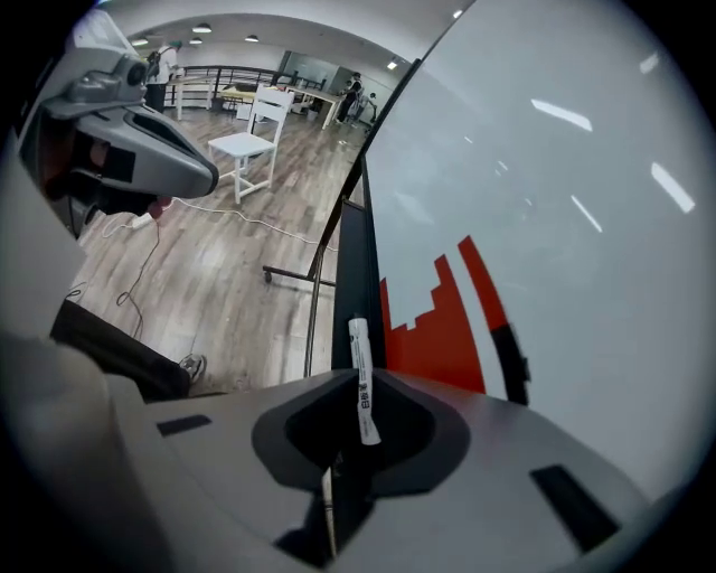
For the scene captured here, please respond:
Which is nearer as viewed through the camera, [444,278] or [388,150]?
[444,278]

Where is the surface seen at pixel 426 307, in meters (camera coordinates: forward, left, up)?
(0.115, -0.047, -0.015)

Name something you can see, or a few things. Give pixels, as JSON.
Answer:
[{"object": "white whiteboard marker", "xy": [358, 353]}]

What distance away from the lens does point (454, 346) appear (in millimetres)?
88

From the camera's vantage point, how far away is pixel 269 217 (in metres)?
1.212

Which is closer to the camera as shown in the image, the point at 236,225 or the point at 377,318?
the point at 377,318

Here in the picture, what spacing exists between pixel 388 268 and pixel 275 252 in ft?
3.718

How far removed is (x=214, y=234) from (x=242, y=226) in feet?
0.688

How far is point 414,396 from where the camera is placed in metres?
0.072

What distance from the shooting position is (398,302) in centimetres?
14.5

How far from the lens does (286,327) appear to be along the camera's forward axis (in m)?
0.911

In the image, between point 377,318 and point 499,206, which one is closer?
point 499,206

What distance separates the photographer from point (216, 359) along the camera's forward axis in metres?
0.654

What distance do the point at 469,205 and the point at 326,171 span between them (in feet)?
8.129

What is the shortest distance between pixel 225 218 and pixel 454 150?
4.858 ft

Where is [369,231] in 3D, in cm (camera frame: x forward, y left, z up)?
(24.0, -1.4, 8.1)

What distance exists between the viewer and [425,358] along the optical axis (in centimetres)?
10.4

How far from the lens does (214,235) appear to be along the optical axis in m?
0.929
